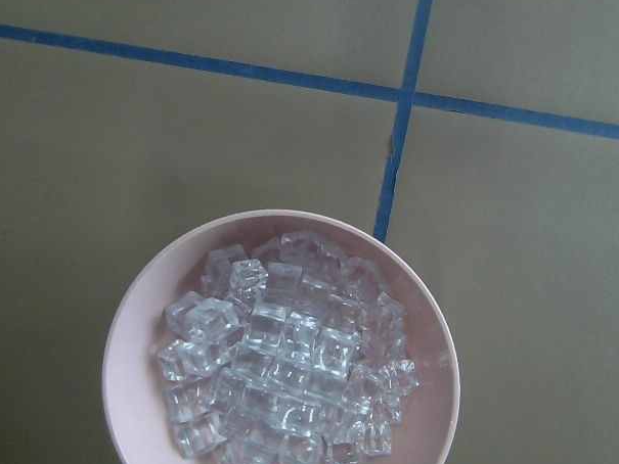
Please estimate how far pixel (x=60, y=340) lies from pixel (x=2, y=183). Answer in cm. Roughly is fine. Number only. -> 13
Which lies at a shorter distance from the camera: pixel (x=182, y=385) or pixel (x=2, y=183)? -> pixel (x=182, y=385)
Find the distance between pixel (x=196, y=96) and the camera. Answer in cm. Roughly is fine. Number only. -> 36
